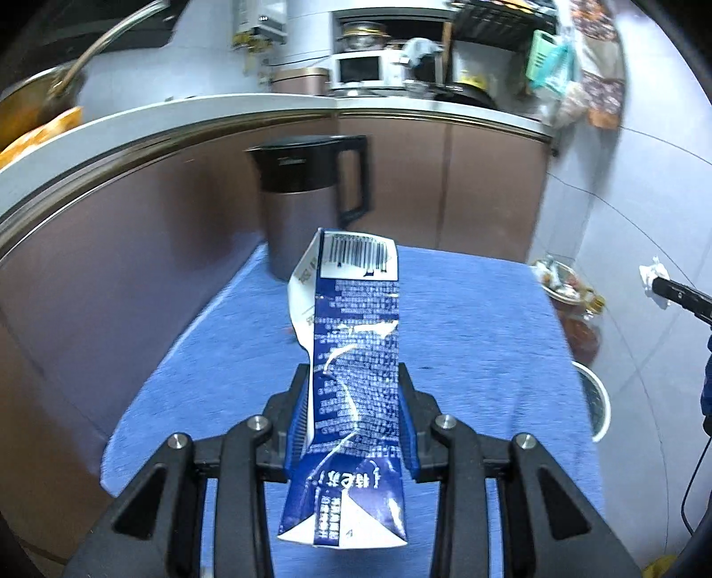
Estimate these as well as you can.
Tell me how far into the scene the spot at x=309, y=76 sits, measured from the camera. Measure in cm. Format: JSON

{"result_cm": 102.6}

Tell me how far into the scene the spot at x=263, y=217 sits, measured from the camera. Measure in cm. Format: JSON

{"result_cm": 44.1}

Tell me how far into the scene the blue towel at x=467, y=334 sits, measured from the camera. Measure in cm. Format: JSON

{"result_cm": 36.9}

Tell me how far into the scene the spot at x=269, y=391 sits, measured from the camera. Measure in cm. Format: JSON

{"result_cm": 30.6}

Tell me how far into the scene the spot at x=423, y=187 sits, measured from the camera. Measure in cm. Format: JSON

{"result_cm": 105.3}

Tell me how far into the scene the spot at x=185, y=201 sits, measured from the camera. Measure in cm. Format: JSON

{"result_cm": 35.0}

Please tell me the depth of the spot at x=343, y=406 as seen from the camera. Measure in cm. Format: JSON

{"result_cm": 9.6}

